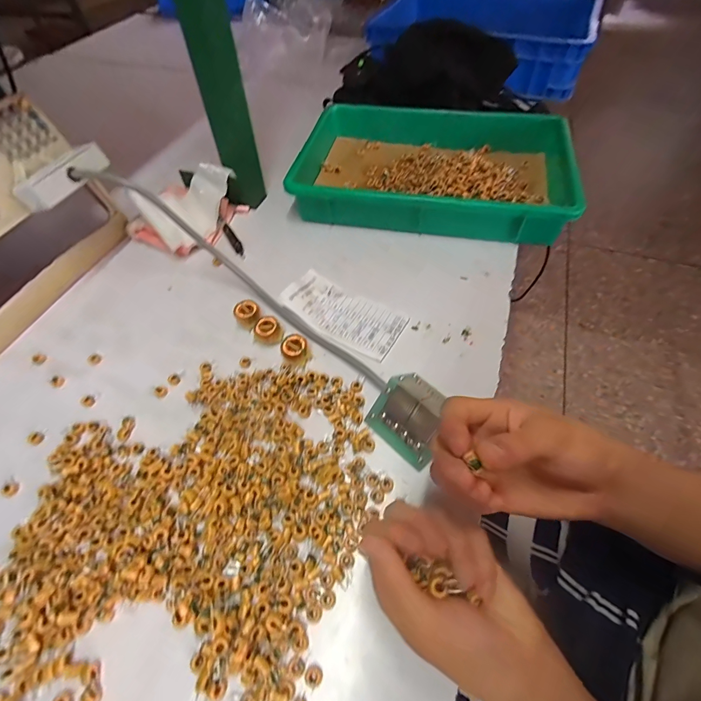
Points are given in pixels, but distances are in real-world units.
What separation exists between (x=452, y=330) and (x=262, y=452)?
235mm

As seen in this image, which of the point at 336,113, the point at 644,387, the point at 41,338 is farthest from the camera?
the point at 644,387

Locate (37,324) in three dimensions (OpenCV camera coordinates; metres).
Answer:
(-0.370, -0.030, 0.433)

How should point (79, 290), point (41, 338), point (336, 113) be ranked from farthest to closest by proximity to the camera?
point (336, 113)
point (79, 290)
point (41, 338)

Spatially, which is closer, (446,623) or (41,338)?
(446,623)

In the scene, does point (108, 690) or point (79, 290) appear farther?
point (79, 290)

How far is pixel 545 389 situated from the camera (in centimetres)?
115.7

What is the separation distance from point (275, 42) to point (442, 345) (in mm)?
984

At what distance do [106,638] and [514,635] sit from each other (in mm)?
276

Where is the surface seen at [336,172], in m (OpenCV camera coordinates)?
(-0.022, -0.280, 0.577)

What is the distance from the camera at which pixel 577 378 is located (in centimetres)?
119.1

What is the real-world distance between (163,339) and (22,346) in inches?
6.15

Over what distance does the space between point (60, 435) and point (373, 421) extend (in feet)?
0.97

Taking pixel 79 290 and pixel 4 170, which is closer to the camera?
pixel 4 170

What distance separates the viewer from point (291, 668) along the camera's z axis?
244 millimetres

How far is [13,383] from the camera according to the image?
1.273ft

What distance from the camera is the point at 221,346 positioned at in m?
0.41

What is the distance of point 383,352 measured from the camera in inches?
15.19

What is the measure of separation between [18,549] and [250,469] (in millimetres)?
186

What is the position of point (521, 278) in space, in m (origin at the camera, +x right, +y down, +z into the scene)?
(0.650, -0.271, 1.388)

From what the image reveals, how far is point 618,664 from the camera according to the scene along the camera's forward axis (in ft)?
1.35

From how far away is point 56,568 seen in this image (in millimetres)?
280

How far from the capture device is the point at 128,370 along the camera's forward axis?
0.39m
